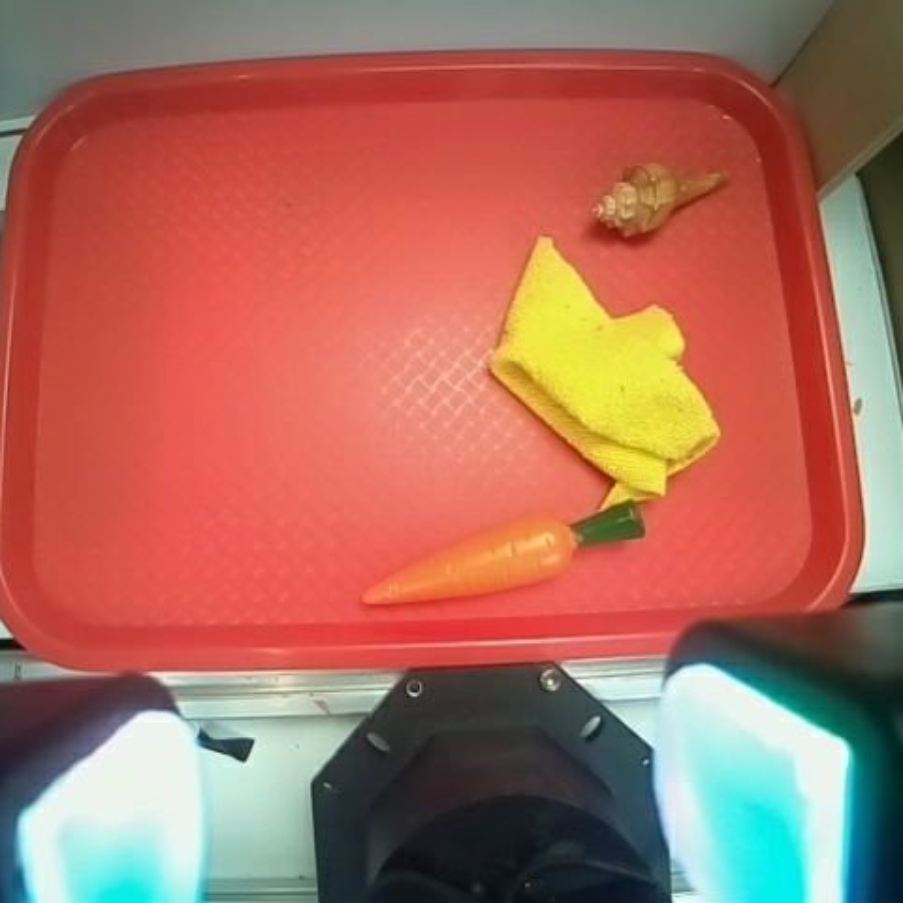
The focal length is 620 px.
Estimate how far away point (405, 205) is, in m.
0.31
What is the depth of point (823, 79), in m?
0.29
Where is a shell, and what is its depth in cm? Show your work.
Pixel: (653, 198)
Edge pixels: (642, 165), (672, 213)
Size in pixels = √((672 - 642)² + (213 - 165)²) = 57 px
Actual size ≈ 2.7 cm
Depth = focal length · actual size / size in pixels = 620 · 2.7 / 57 = 29.4 cm
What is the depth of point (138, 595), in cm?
29.0
